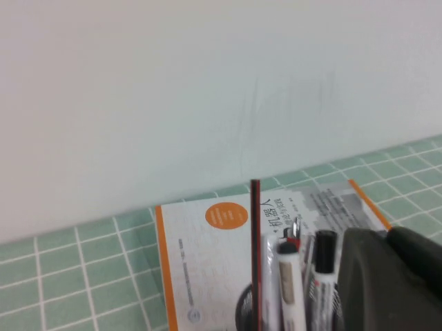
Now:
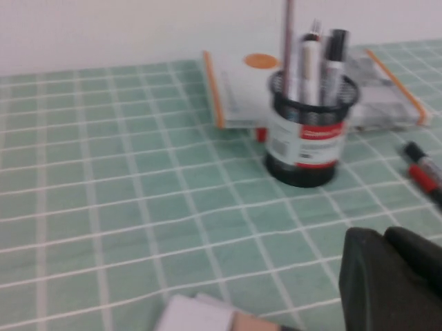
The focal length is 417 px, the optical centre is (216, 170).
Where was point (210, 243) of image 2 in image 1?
out of view
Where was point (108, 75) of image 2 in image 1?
[37, 250]
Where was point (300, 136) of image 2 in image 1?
out of view
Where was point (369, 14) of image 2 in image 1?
[344, 133]
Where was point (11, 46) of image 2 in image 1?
out of view
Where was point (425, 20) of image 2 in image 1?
[407, 128]
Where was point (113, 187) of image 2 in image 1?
out of view
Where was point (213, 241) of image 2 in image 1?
out of view
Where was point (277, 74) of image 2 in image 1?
[246, 289]
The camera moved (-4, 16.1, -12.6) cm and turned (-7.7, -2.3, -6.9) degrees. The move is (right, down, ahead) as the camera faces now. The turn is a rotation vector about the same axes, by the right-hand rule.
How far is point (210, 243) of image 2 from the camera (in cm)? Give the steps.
Same point in image 1: out of view, so can't triangulate
Estimated depth ≈ 40.5 cm
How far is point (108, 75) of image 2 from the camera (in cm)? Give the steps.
Same point in image 1: (37, 250)
Lens distortion: small
Without the rotation = (37, 250) rotated by (7.7, 2.3, 6.9) degrees = (54, 172)
Shift in y = 172 - 75 = 97 px
Pixels from centre = 172 - 170 = 2 px
Depth = (focal length · move down - pixels from centre · move ahead) / shift = (417 · 16.1 - 2 · (-12.6)) / 97 = (6713.7 - (-25.2)) / 97 = 6738.9 / 97 = 69.5 cm
